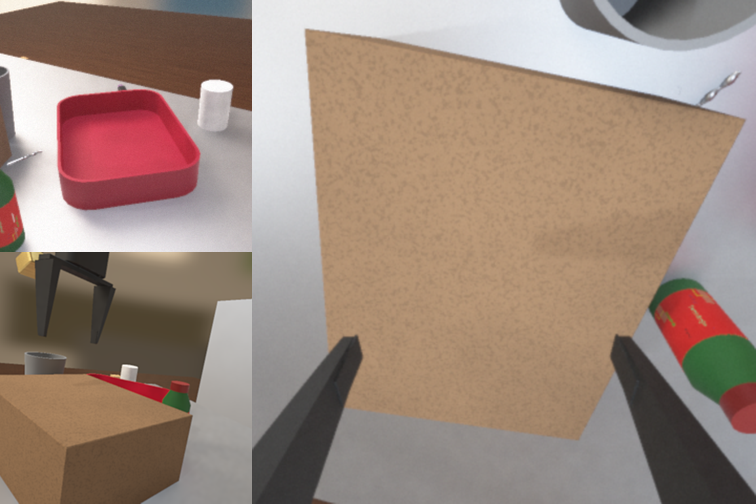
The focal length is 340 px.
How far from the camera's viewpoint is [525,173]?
0.497 feet

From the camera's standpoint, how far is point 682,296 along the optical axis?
27.2cm

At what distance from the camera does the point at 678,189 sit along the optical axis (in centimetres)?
15.6

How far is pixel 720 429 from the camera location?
39.3 centimetres

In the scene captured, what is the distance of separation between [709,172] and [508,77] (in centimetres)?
9.6

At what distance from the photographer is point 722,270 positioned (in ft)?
0.940

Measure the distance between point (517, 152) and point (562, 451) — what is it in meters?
0.394

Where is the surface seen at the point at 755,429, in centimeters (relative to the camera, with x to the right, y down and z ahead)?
(15.0, 10.5, 21.4)

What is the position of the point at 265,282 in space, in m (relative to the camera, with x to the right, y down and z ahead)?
(-0.209, 0.026, 0.291)

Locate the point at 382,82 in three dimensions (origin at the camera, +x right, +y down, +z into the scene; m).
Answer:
(-0.048, -0.067, 0.132)

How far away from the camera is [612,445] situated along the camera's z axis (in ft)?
1.344

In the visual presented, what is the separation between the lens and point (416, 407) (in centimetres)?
23.4

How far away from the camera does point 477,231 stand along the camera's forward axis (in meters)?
0.166

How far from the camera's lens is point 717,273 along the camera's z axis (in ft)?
0.944
